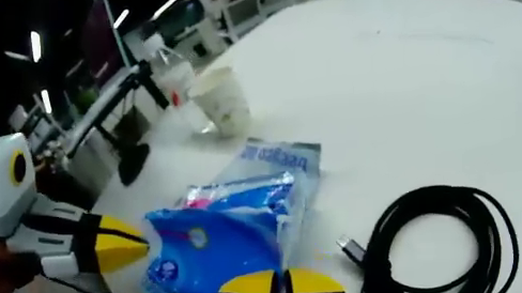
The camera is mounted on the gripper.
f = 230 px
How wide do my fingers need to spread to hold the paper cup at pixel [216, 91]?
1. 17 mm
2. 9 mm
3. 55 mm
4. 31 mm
3
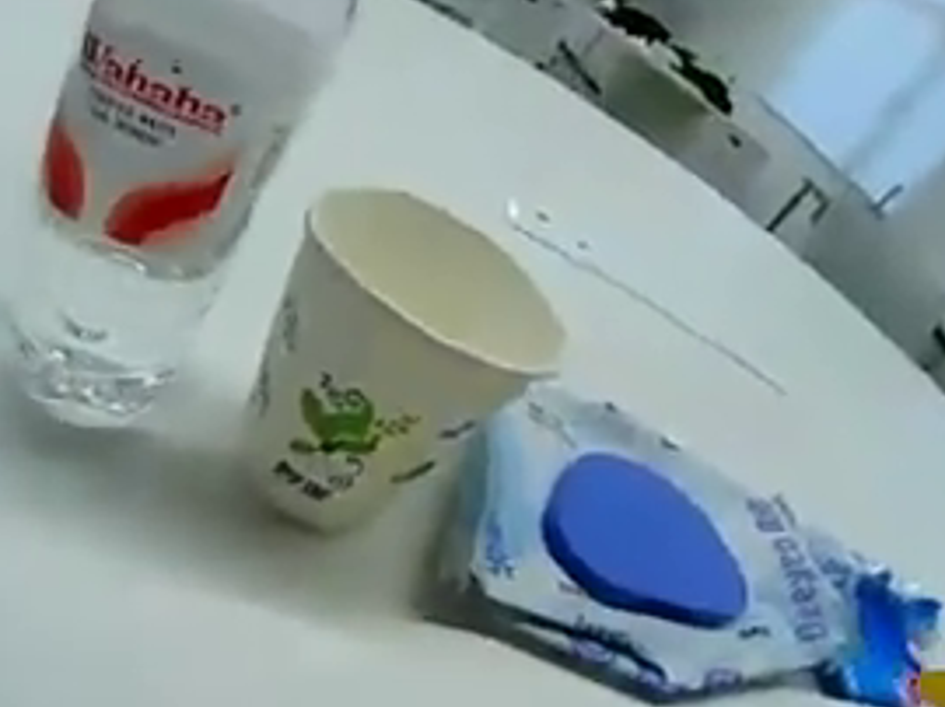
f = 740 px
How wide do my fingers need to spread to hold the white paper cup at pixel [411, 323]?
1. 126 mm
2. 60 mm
2
